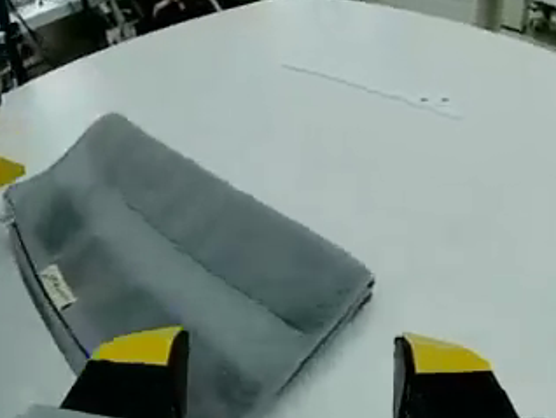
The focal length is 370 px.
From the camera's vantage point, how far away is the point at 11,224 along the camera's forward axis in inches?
11.53

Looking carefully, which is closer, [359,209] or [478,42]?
[359,209]

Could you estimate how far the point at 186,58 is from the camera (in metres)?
0.63

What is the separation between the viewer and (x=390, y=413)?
0.603 feet

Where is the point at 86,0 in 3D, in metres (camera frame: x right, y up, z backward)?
(-1.005, 1.040, -1.494)

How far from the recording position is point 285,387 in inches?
7.90

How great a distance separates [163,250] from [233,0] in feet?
6.24

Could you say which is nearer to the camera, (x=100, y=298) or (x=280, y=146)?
(x=100, y=298)

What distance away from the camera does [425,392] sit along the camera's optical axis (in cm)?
7.7

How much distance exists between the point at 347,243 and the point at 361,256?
1.6 cm

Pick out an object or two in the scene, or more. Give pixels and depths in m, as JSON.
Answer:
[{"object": "towel", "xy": [180, 250], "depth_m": 0.267}]

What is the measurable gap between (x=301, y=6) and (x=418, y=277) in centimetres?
94.2

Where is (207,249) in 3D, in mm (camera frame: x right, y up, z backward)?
(-52, -30, -267)

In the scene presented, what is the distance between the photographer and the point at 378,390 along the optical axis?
0.20 m

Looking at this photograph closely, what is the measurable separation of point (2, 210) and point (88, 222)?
144mm

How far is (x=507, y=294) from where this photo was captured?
9.27 inches

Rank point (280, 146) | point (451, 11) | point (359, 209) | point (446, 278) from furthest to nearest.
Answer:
point (451, 11)
point (280, 146)
point (359, 209)
point (446, 278)

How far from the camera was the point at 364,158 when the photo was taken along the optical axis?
1.224ft
